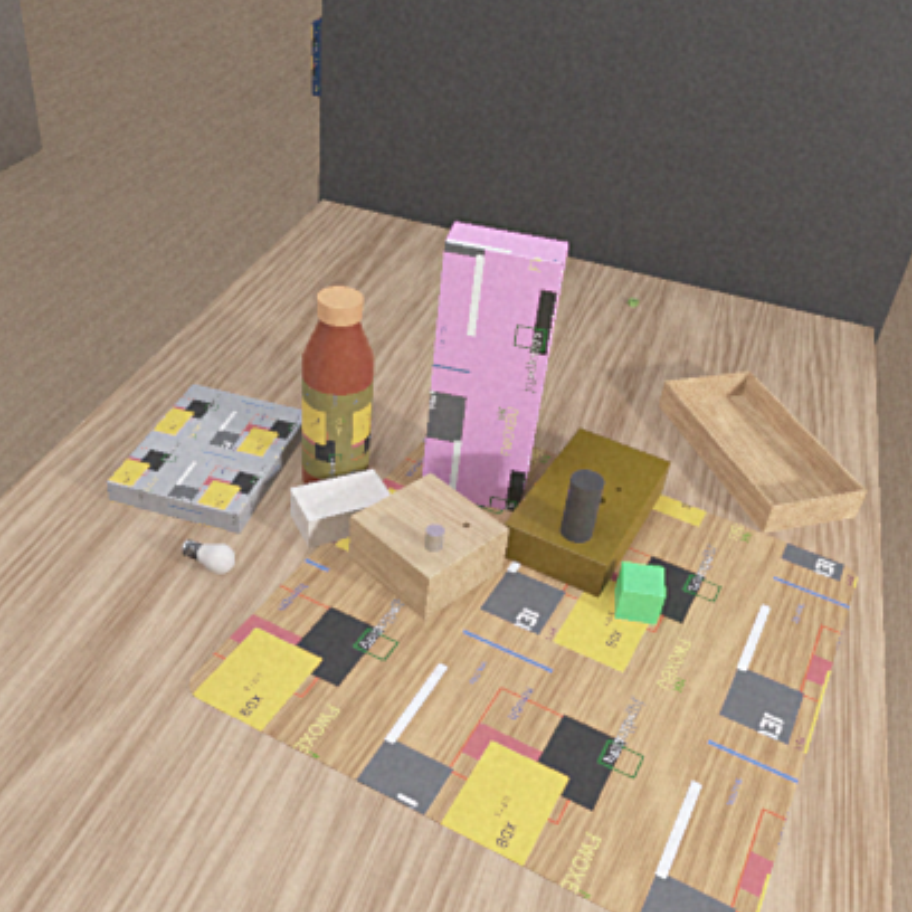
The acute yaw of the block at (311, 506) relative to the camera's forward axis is 59°.
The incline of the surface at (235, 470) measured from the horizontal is 0°.
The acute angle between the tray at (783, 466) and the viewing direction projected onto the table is 23°.
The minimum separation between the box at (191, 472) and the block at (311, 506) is 1.0 inches.
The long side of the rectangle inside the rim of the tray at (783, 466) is 6.5 inches.
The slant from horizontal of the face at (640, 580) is 1°.
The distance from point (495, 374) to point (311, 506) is 6.1 inches.
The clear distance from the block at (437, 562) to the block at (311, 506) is 0.2 inches.
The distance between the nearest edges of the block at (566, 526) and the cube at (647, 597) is 0.3 inches.
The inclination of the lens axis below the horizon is 37°.
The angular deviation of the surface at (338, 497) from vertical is 90°.
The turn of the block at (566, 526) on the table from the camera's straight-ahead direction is 24°.
